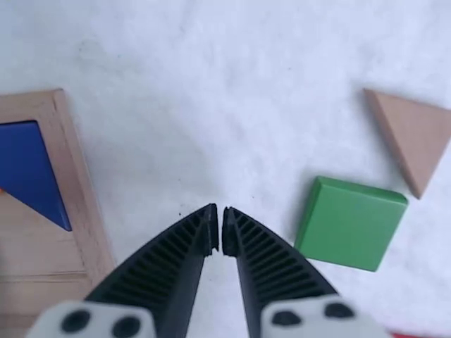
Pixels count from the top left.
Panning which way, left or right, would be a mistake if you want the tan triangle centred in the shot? left
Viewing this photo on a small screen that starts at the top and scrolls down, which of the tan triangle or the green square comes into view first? the tan triangle
